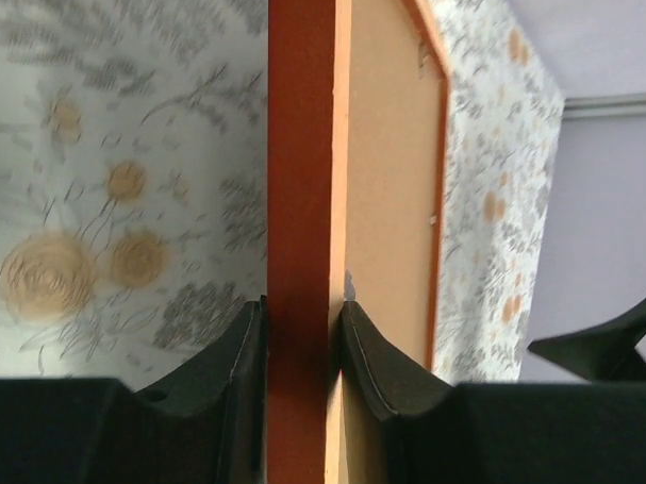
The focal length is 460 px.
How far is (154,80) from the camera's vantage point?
22.3cm

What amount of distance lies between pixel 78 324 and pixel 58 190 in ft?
0.202

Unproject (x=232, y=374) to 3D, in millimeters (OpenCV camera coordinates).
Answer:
(-17, 24, 83)

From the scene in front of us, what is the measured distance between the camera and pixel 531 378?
77.7 centimetres

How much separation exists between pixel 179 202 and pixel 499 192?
1.515 ft

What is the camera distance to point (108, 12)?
0.665 ft

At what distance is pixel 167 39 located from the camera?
22.6 cm

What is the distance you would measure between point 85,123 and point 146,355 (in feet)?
0.385

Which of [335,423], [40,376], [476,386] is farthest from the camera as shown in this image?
[40,376]

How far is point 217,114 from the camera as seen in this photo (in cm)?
25.3

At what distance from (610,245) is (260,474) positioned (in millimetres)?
805

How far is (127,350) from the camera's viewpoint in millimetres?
226

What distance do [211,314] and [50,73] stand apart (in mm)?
144

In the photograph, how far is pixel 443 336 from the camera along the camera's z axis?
505mm

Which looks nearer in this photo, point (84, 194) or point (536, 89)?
point (84, 194)

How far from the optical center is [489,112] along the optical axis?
1.760 ft

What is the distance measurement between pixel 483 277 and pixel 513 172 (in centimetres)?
15.3

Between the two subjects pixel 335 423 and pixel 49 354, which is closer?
pixel 335 423

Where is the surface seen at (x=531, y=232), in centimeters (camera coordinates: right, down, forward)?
(32.1, -1.5, 70.9)

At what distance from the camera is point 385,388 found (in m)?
0.076

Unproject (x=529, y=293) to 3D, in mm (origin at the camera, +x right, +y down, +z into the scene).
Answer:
(329, 82, 732)

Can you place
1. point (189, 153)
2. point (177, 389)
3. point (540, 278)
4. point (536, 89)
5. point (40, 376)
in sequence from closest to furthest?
point (177, 389)
point (40, 376)
point (189, 153)
point (536, 89)
point (540, 278)
